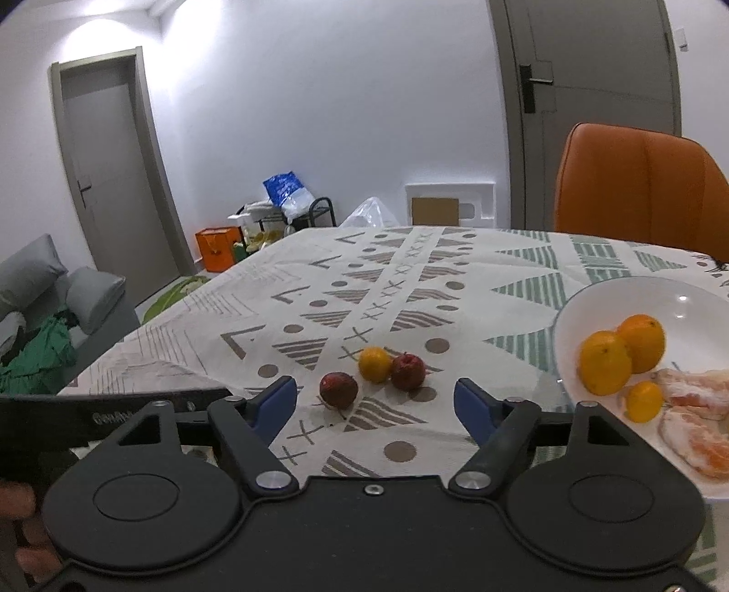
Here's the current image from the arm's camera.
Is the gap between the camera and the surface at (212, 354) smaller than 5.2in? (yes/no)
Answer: No
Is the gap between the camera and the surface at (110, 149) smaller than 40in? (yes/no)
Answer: No
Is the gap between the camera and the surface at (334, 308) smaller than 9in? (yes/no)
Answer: No
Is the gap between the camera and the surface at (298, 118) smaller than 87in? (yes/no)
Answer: Yes
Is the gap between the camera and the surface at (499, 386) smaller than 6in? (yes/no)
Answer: No
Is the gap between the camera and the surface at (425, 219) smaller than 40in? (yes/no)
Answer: No
